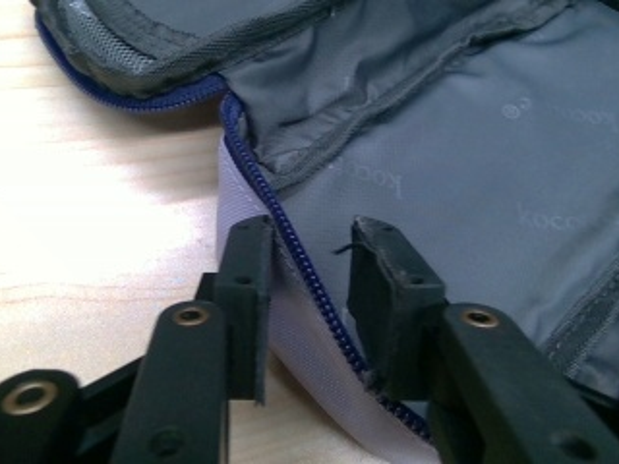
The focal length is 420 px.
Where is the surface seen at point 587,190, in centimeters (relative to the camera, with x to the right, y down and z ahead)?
(9.4, -1.4, 14.9)

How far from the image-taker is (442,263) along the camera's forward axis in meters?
0.124

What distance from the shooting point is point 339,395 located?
0.090m

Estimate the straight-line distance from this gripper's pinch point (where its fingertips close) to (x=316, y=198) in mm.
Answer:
21

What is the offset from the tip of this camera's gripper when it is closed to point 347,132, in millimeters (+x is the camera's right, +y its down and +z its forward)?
(11, -39, 21)

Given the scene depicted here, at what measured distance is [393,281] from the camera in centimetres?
7.7

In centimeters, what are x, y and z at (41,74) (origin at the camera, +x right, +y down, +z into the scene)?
(-9.9, -5.8, 14.6)

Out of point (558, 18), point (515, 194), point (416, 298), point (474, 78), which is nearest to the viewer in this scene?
point (416, 298)

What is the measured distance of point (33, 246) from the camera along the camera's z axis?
12.4cm

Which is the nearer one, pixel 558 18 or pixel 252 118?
pixel 252 118

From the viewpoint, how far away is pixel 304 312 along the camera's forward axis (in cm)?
8.9

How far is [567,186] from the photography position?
0.149 metres

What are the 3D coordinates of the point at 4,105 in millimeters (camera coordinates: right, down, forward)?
(-108, -45, 139)

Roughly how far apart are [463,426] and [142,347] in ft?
0.296

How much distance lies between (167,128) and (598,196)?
150mm

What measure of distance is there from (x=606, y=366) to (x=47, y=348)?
14.9cm

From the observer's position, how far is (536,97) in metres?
0.169

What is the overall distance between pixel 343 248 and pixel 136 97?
0.249 feet

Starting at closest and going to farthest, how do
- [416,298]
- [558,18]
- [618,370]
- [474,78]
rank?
[416,298], [618,370], [474,78], [558,18]

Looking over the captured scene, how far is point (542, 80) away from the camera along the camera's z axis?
0.173 metres

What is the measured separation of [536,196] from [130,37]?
0.452 feet

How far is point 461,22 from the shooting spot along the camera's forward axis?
0.169 meters

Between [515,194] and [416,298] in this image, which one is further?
[515,194]

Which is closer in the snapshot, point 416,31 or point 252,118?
point 252,118

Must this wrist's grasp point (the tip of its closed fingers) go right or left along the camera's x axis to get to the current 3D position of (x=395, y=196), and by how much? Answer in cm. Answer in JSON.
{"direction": "right", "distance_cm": 2.6}

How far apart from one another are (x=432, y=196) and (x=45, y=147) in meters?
0.130

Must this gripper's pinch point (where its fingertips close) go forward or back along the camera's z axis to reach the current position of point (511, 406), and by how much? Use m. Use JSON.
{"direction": "back", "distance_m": 0.061}
